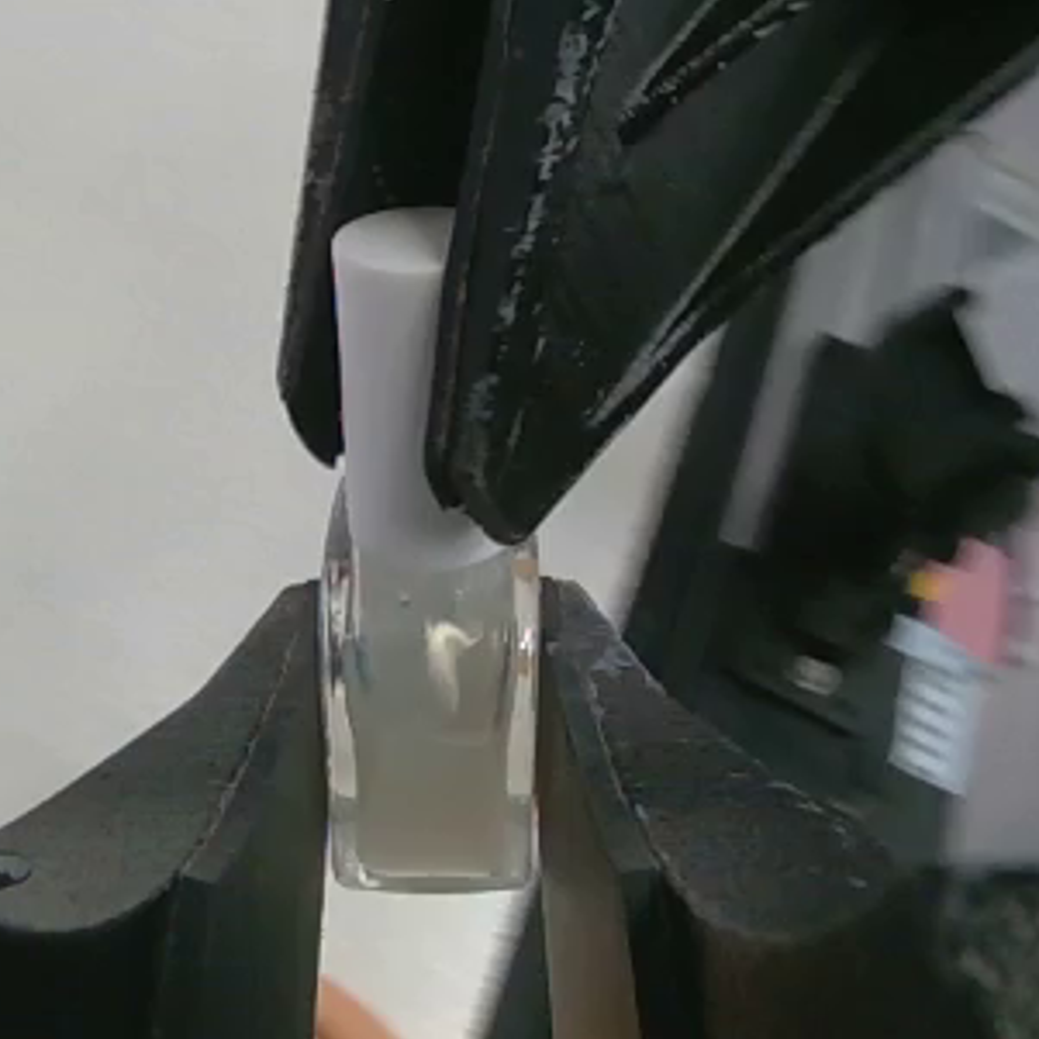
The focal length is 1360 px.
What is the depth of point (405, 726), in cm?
12.4
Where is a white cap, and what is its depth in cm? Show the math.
Position in the image: (391, 253)
Opposite edges: (379, 216), (426, 565)
Size in the image = sqrt((426 - 379)^2 + (565 - 216)^2) = 352 px
Actual size: about 3.2 cm
Depth = focal length * actual size / size in the image = 1360 * 3.2 / 352 = 12.4 cm
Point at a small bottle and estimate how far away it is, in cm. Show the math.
Position in the image: (429, 609)
Opposite edges: (429, 212), (429, 888)
Size in the image = 888 - 212 = 676 px
Actual size: about 6.4 cm
Depth = focal length * actual size / size in the image = 1360 * 6.4 / 676 = 12.9 cm
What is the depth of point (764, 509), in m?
0.60
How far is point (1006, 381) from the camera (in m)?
0.48
